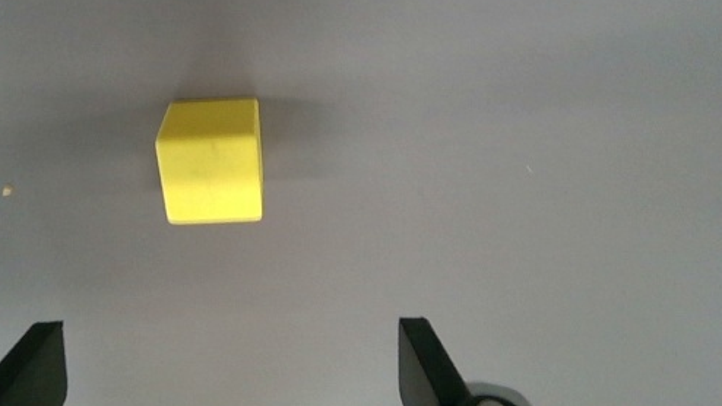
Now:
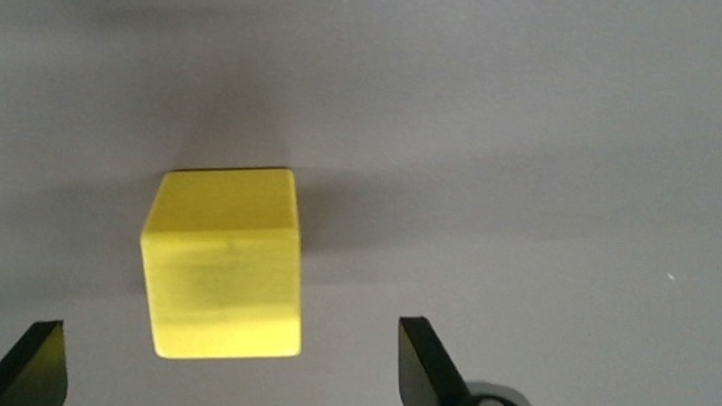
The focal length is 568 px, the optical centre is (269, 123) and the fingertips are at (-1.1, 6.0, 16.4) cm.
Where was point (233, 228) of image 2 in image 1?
[215, 134]
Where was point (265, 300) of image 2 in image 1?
[237, 183]
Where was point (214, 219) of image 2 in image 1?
[203, 127]
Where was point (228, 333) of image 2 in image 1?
[215, 206]
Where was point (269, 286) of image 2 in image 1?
[240, 174]
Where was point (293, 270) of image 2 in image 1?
[255, 163]
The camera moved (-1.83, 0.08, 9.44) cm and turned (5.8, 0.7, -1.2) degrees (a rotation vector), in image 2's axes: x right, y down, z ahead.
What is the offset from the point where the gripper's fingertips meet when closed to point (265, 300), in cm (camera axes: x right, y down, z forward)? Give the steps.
Same point in image 1: (237, 183)
Lens distortion: small
With the camera's turn undone = (237, 183) rotated by (-5.8, -0.7, 1.2) degrees = (228, 241)
Parallax in y = 241 − 300 = -59 px
Pixels from centre = 241 − 123 = 118 px
Depth = (focal length × move down − pixels from centre × move ahead) / parallax = (568 × 0.08 − 118 × 9.44) / (-59) = (45.44 − 1113.92) / (-59) = -1068.48 / (-59) = 18.1 cm
Right of the camera = (x − centre x) × depth / focal length = (265 − 269) × 18.1 / 568 = -0.1 cm
Down from the camera = (y − centre y) × depth / focal length = (300 − 123) × 18.1 / 568 = 5.6 cm
From the fingertips = (right, down, depth) − fingertips = (-0.1, 5.6, 18.1) − (-1.1, 6.0, 16.4) = (1.0, -0.4, 1.7) cm
Between the fingers? no
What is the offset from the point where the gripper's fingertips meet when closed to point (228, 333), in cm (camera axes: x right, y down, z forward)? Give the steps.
Same point in image 1: (215, 206)
Lens distortion: small
With the camera's turn undone = (215, 206) rotated by (-5.8, -0.7, 1.2) degrees = (204, 265)
Parallax in y = 265 − 333 = -68 px
Pixels from centre = 265 − 123 = 142 px
Depth = (focal length × move down − pixels from centre × move ahead) / parallax = (568 × 0.08 − 142 × 9.44) / (-68) = (45.44 − 1340.48) / (-68) = -1295.04 / (-68) = 19.0 cm
Right of the camera = (x − centre x) × depth / focal length = (228 − 269) × 19.0 / 568 = -1.4 cm
Down from the camera = (y − centre y) × depth / focal length = (333 − 123) × 19.0 / 568 = 7.0 cm
From the fingertips = (right, down, depth) − fingertips = (-1.4, 7.0, 19.0) − (-1.1, 6.0, 16.4) = (-0.3, 1.0, 2.6) cm
Between the fingers? no
